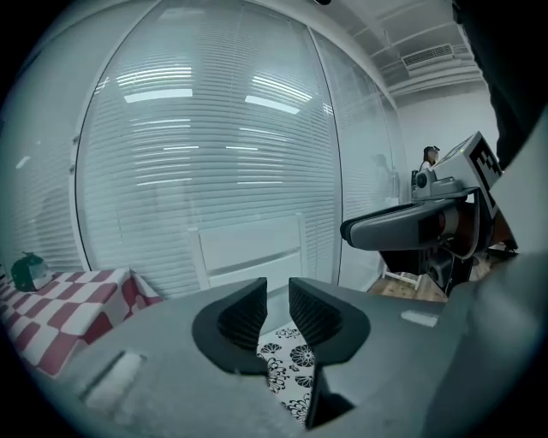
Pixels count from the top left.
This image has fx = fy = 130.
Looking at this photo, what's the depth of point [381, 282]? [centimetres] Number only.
104.5
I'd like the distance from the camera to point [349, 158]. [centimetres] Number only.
65.0
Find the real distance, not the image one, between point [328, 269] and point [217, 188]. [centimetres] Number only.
70.7
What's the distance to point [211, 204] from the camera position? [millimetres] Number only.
370
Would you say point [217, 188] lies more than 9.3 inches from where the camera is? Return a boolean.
True
